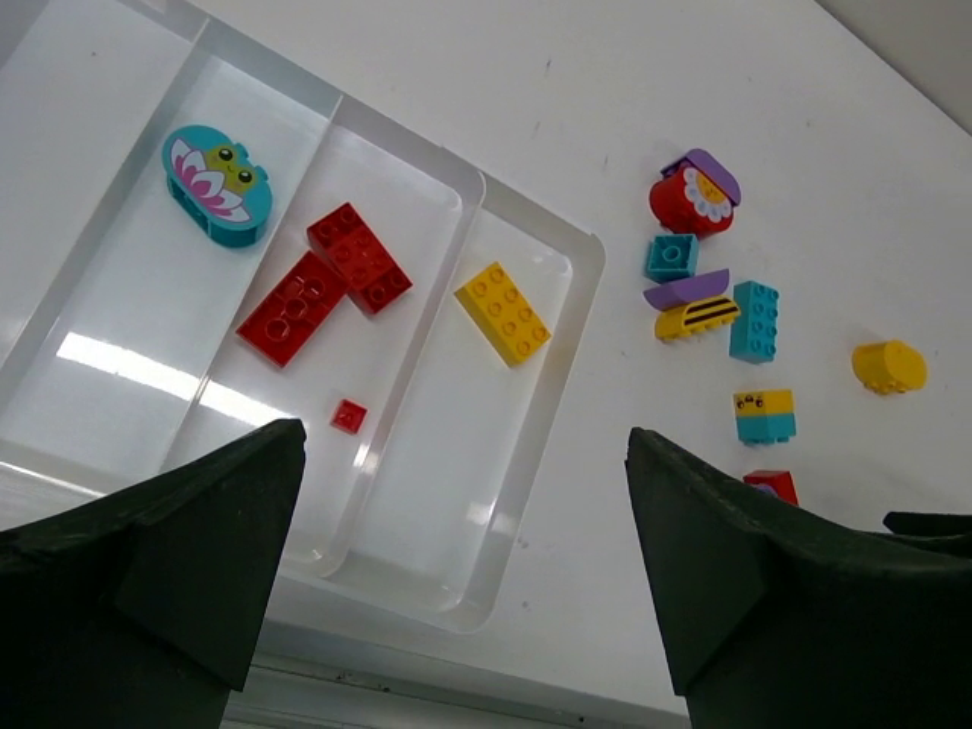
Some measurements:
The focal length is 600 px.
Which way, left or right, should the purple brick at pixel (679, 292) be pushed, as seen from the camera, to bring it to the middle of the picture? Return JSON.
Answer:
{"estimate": "left"}
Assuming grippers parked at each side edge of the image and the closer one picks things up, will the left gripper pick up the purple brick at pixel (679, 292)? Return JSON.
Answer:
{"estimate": "no"}
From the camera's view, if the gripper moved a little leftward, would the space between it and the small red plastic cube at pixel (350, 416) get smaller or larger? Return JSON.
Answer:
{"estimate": "smaller"}
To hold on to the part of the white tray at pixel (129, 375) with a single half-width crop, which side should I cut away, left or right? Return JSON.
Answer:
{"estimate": "right"}
